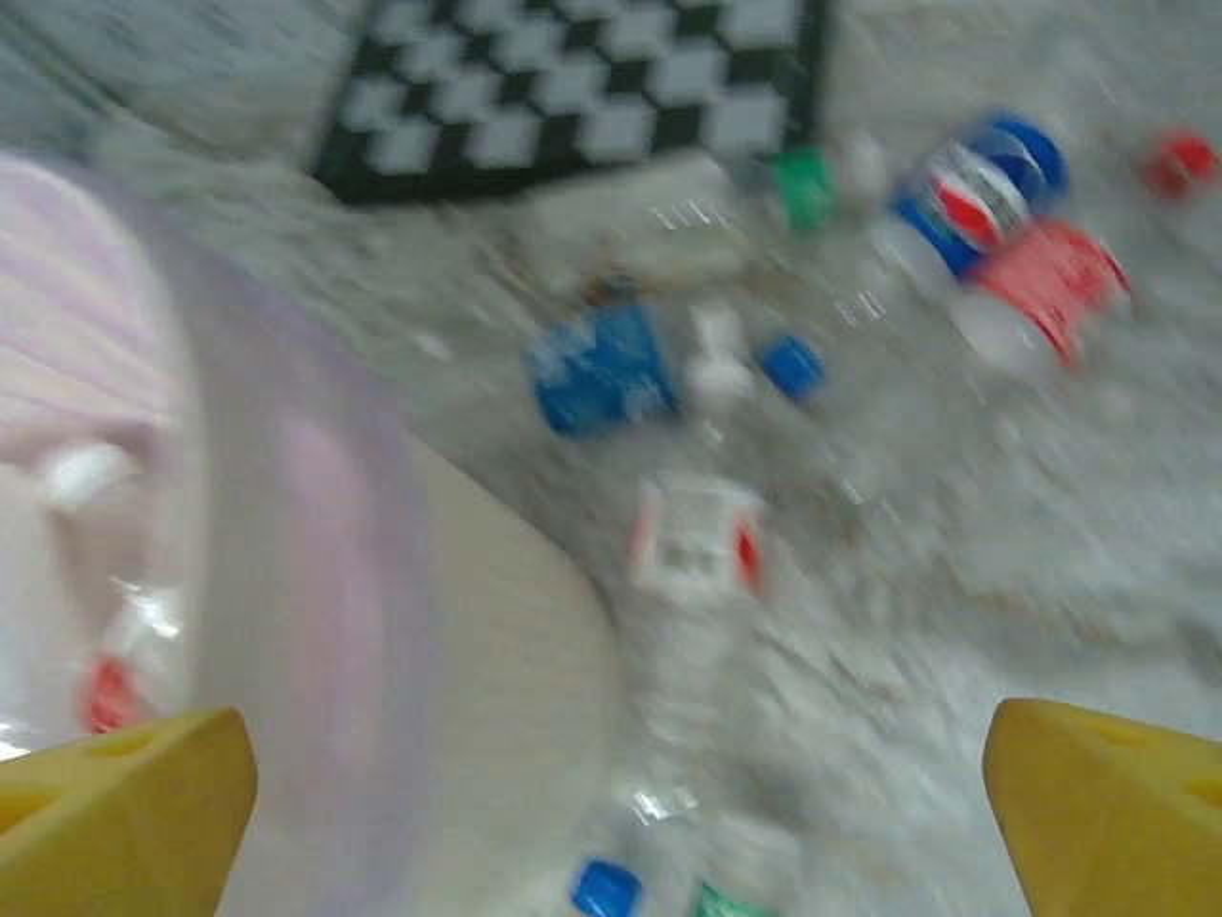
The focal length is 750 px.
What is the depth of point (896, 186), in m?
0.439
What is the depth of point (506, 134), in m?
0.493
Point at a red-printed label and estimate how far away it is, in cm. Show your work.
Pixel: (1058, 276)
Opposite edges: (1015, 244), (1096, 314)
Apparent size = sqrt((1096 - 1015)^2 + (314 - 244)^2) = 107 px
True size ≈ 4.8 cm
Distance = focal length * true size / apparent size = 750 * 4.8 / 107 = 33.6 cm
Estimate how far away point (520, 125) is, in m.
0.492
